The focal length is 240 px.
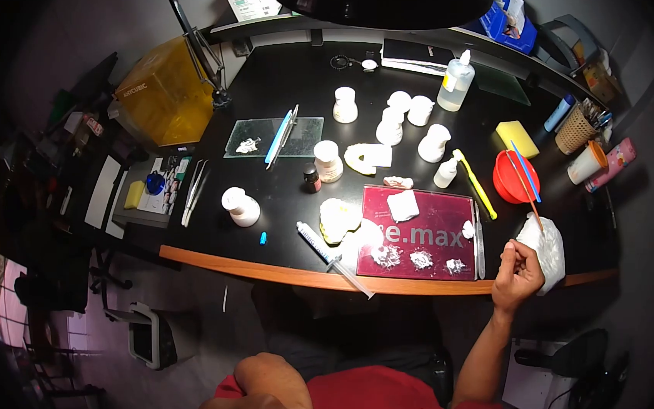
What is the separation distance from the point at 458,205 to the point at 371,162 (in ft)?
0.56

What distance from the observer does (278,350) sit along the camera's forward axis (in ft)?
1.59

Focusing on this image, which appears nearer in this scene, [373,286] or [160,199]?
[373,286]

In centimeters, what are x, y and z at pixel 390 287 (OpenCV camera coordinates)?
(9.1, 12.0, 31.8)

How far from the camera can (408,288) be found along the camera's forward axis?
0.31 meters

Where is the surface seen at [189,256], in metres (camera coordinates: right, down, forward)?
(-0.241, 0.087, 0.353)

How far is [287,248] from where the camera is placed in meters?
0.37

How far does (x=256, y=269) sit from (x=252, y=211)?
0.305 feet

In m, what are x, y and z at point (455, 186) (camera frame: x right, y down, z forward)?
(0.238, -0.035, 0.392)

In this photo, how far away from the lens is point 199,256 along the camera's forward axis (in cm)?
35.6

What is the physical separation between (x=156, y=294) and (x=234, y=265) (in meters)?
1.06

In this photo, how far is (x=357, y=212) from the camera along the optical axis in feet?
1.20

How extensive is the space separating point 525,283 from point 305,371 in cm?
49.0

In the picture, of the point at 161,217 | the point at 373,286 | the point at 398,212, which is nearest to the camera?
the point at 373,286

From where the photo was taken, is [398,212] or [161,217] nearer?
[398,212]

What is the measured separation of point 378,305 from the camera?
538 millimetres

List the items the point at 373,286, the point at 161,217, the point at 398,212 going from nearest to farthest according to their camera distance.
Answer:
the point at 373,286, the point at 398,212, the point at 161,217

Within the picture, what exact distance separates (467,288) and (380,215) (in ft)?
0.61

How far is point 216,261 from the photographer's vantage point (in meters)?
0.35

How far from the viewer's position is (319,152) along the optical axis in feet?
1.17

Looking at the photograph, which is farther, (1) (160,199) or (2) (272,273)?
(1) (160,199)

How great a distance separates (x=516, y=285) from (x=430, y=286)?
5.39 inches

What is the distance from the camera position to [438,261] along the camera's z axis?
1.061 ft
